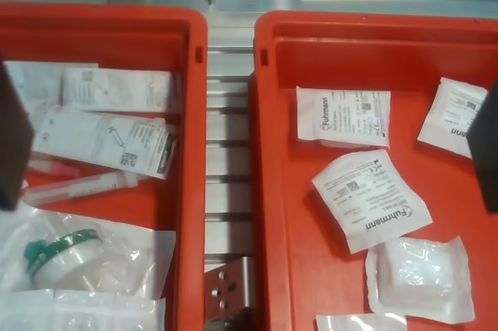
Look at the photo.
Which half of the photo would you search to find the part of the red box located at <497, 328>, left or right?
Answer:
right
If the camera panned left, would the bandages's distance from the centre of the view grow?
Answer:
yes
